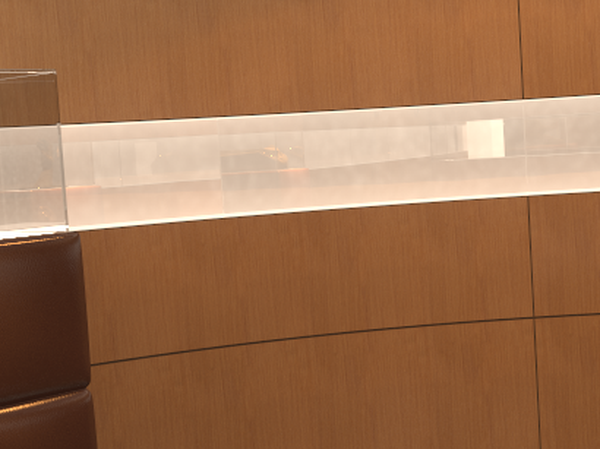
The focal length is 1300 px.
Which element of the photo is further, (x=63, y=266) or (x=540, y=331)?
(x=540, y=331)

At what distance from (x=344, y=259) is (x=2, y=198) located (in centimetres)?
186

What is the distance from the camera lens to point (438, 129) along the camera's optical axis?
5.40 m

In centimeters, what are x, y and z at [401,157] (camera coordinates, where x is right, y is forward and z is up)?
(42, 538, 28)

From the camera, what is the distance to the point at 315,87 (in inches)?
208

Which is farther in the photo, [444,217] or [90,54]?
[444,217]

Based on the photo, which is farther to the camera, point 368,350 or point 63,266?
point 368,350

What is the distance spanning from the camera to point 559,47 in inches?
212

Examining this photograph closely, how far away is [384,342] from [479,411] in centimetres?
51

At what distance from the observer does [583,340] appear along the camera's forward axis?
5451 mm

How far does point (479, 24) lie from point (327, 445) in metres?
1.86

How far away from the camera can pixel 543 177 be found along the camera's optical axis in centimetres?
542

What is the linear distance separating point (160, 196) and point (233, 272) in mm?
431

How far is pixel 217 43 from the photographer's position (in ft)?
16.9

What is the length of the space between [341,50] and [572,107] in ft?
3.26

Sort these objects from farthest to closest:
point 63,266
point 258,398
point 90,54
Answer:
point 258,398 > point 90,54 > point 63,266

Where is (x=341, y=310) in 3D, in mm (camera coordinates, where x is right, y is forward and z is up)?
(173, 5364, -358)

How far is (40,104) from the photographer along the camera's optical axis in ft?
12.9

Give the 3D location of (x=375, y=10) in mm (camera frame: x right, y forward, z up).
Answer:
(310, 5330, 874)

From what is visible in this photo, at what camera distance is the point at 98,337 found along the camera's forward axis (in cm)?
498

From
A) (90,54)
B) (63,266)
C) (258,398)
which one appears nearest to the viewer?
(63,266)

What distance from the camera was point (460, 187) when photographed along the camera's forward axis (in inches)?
213

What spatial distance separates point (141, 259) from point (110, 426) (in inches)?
25.8
